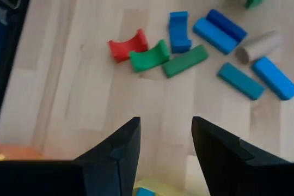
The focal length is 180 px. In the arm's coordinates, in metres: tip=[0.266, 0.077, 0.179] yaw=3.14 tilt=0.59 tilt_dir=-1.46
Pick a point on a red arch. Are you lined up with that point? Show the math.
Red arch: pixel (128, 45)
Where the gripper would land: (163, 135)
Gap right in the image ~ -0.057 m
Gap up in the image ~ 0.147 m
Image right, in the arm's axes = (cos(yaw), sin(yaw)) = (cos(3.14), sin(3.14)) = (-1.000, 0.002)
Image up, in the arm's axes = (-sin(yaw), cos(yaw)) = (-0.002, -1.000)
Move = gap right * image right + gap up * image up = -0.057 * (-1.000, 0.002) + 0.147 * (-0.002, -1.000) = (0.057, -0.147) m
Goal = tip + move = (0.266, 0.077) + (0.057, -0.147) = (0.323, -0.070) m
Distance to move = sqrt(0.057**2 + (-0.147)**2) = 0.158 m
Lined up (within 0.02 m)? 0.158 >= 0.02, so no
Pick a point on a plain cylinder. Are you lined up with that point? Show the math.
Plain cylinder: pixel (261, 44)
Where the gripper would land: (163, 135)
Gap right in the image ~ 0.156 m
Gap up in the image ~ 0.138 m
Image right, in the arm's axes = (cos(yaw), sin(yaw)) = (cos(3.14), sin(3.14)) = (-1.000, 0.002)
Image up, in the arm's axes = (-sin(yaw), cos(yaw)) = (-0.002, -1.000)
Move = gap right * image right + gap up * image up = 0.156 * (-1.000, 0.002) + 0.138 * (-0.002, -1.000) = (-0.156, -0.138) m
Goal = tip + move = (0.266, 0.077) + (-0.156, -0.138) = (0.110, -0.061) m
Distance to move = sqrt((-0.156)**2 + (-0.138)**2) = 0.208 m
Lined up (within 0.02 m)? 0.208 >= 0.02, so no
